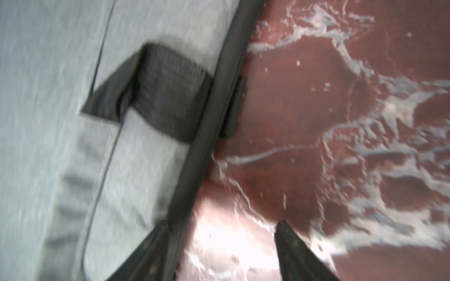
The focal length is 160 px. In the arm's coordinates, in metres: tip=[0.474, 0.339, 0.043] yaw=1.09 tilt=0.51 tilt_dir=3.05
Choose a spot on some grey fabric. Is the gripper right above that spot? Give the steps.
Grey fabric: pixel (52, 32)
Where the gripper would land: (228, 213)
Gap right in the image ≈ -0.110 m
Gap up in the image ≈ 0.116 m
Image right, in the arm's axes = (cos(yaw), sin(yaw)) = (cos(1.09), sin(1.09)) = (0.462, 0.887)
Image up, in the arm's axes = (-sin(yaw), cos(yaw)) = (-0.887, 0.462)
Move = gap right * image right + gap up * image up = -0.110 * (0.462, 0.887) + 0.116 * (-0.887, 0.462) = (-0.154, -0.044) m
Target = tip + move = (0.474, 0.339) + (-0.154, -0.044) = (0.320, 0.295) m
Length of the move = sqrt((-0.154)^2 + (-0.044)^2) = 0.160 m
Lined up (within 0.02 m)? 0.160 >= 0.02, so no
